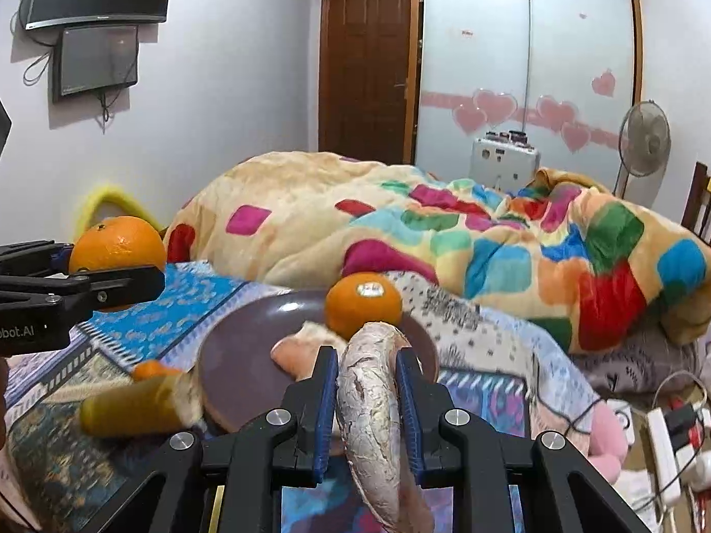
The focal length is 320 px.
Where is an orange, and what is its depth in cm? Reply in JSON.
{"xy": [362, 298], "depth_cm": 25.2}
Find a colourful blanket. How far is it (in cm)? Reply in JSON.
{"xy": [573, 258], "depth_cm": 49.6}
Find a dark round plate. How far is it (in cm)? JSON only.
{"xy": [242, 383], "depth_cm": 22.7}
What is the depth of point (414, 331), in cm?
27.7
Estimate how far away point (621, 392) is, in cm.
40.8
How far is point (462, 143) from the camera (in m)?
1.82
